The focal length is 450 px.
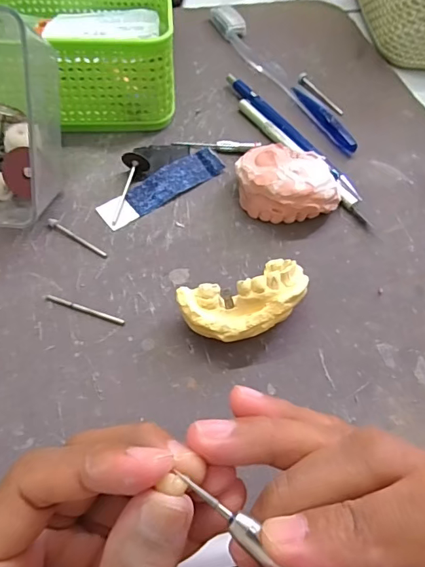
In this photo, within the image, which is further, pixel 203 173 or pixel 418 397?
pixel 203 173

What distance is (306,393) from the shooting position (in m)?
0.220

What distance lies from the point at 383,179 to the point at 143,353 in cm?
19.6

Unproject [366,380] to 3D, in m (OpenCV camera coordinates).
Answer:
(0.077, 0.049, 0.225)

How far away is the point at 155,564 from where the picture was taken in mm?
120

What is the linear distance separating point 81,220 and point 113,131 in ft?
0.263

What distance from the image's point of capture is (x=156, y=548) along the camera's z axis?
121 mm

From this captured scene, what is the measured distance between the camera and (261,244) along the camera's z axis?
265mm

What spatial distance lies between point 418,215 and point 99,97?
0.711 feet

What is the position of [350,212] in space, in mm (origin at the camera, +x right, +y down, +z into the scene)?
(86, -44, 279)

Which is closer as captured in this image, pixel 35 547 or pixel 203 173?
pixel 35 547

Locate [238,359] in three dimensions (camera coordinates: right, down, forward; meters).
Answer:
(0.013, 0.039, 0.226)

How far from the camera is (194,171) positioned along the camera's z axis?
0.286 metres

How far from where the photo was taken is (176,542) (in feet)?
0.406

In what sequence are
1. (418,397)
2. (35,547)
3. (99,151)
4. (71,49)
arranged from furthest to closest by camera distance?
(99,151)
(71,49)
(418,397)
(35,547)

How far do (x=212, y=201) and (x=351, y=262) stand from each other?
9.2 cm

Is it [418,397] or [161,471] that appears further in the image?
[418,397]

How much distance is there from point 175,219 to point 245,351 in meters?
0.093

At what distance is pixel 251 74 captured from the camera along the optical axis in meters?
0.349

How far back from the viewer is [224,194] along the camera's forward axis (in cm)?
28.3

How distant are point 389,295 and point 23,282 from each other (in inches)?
7.94

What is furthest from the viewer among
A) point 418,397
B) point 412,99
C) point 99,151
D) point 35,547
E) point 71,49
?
point 412,99

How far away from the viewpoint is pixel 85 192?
27.6 cm
